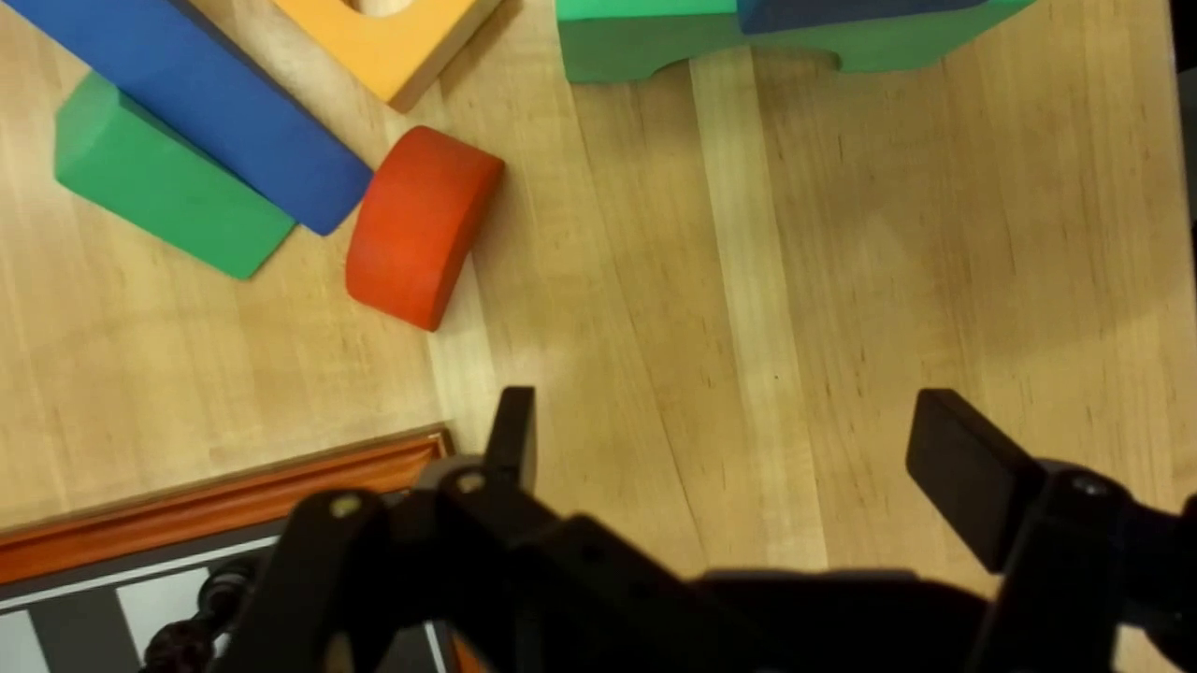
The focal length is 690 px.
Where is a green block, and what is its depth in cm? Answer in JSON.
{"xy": [168, 178], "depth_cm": 25.6}
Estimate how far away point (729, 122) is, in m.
0.29
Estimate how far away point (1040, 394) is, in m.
0.30
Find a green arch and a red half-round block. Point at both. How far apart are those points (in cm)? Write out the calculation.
Green arch: pixel (644, 47), depth ~ 24.2 cm
Red half-round block: pixel (420, 225), depth ~ 25.7 cm
Gap across the image ~ 10.3 cm
Depth gap = 25.7 - 24.2 = 1.5 cm
Total distance = sqrt(gap across the image**2 + depth gap**2) = sqrt(10.3**2 + 1.5**2) = 10.4 cm
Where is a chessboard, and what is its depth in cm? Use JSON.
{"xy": [215, 508], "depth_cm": 29.2}
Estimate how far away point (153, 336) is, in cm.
30.4
